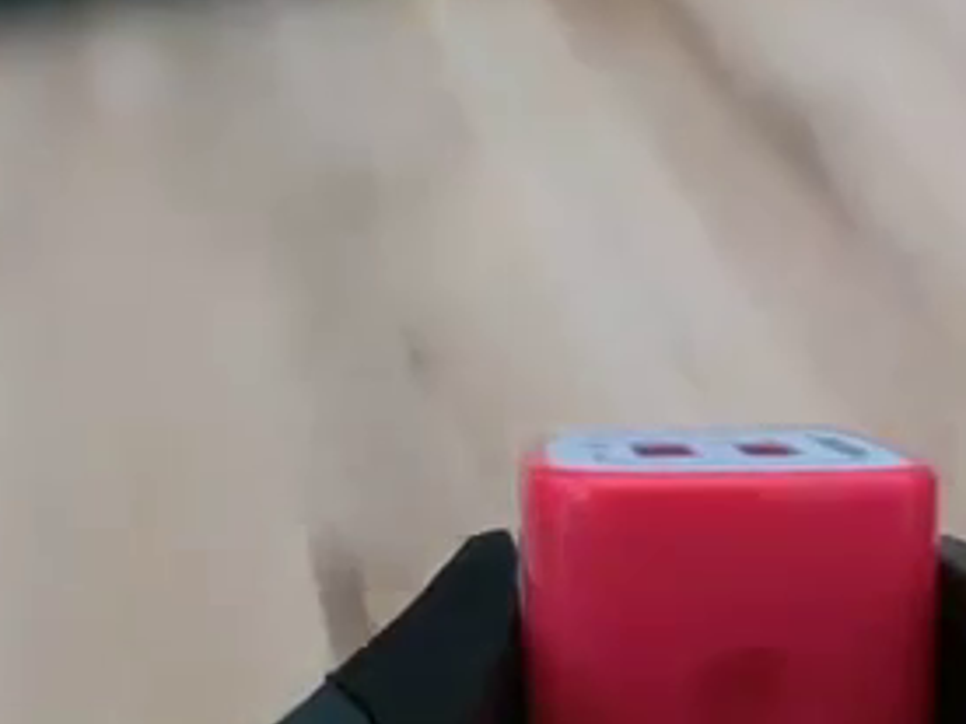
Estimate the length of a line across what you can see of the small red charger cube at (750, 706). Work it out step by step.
Actual size: about 3.0 cm
Endpoints: (530, 706), (932, 706)
Size in the image = 932 - 530 = 402 px
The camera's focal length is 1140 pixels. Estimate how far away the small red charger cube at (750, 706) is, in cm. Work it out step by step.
Distance = focal length * actual size / size in the image = 1140 * 3.0 / 402 = 8.5 cm
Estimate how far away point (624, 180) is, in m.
0.37
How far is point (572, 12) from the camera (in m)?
0.45
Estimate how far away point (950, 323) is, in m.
0.31
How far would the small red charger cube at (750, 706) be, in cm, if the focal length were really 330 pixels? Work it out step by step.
Distance = focal length * actual size / size in the image = 330 * 3.0 / 402 = 2.5 cm
